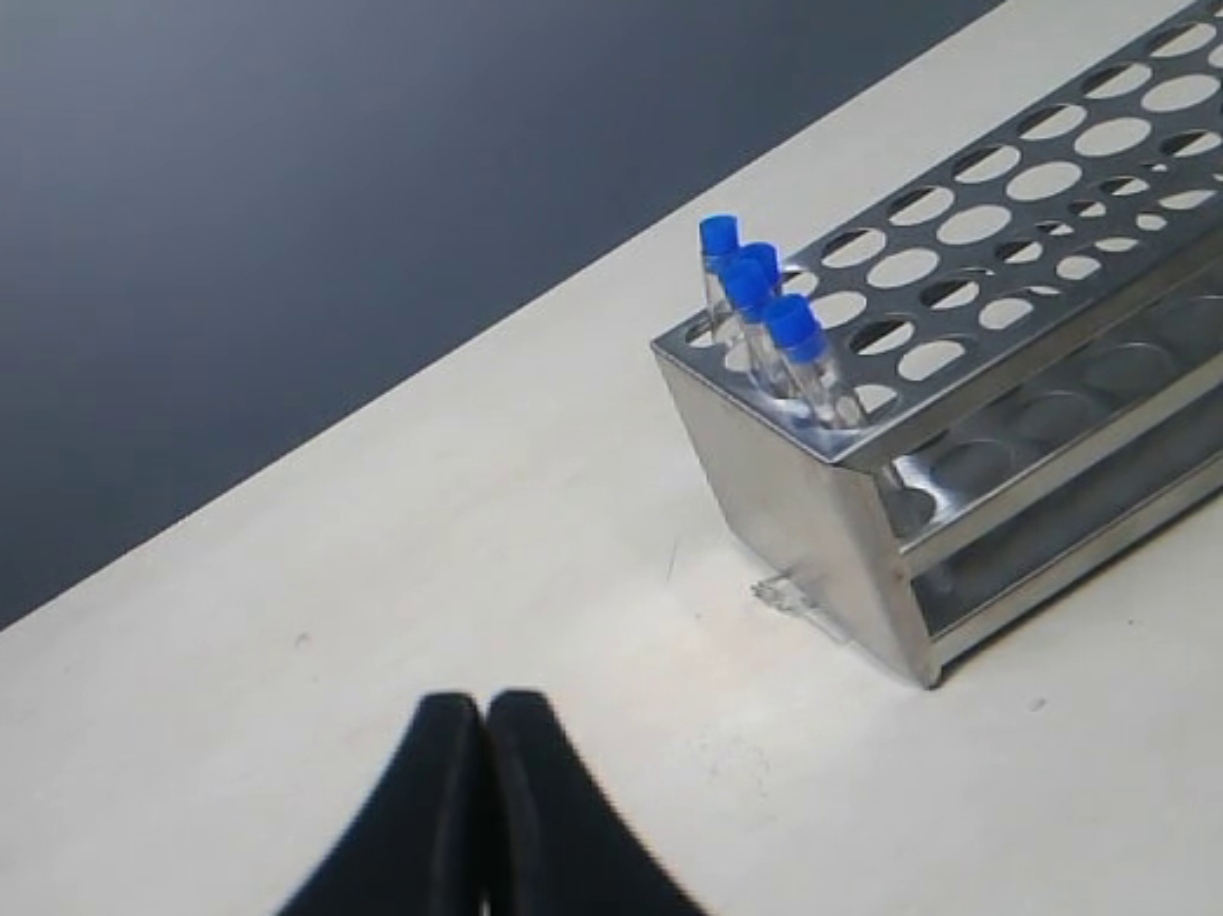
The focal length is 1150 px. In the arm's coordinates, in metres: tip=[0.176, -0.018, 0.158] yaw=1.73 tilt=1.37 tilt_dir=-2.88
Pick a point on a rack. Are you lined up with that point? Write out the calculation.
Rack: at (825, 513)
Going straight down, the gripper lands: below the image
Error right in the image ~ 0.048 m
Error up in the image ~ 0.191 m
Image right, in the arm's axes = (cos(yaw), sin(yaw)) = (cos(1.73), sin(1.73)) = (-0.159, 0.987)
Image up, in the arm's axes = (-sin(yaw), cos(yaw)) = (-0.987, -0.159)
Move = error right * image right + error up * image up = 0.048 * (-0.159, 0.987) + 0.191 * (-0.987, -0.159) = (-0.196, 0.017) m
Target = tip + move = (0.176, -0.018) + (-0.196, 0.017) = (-0.020, -0.001) m
Length of the move = sqrt((-0.196)**2 + 0.017**2) = 0.197 m
Lined up (within 0.02 m)? 0.197 >= 0.02, so no
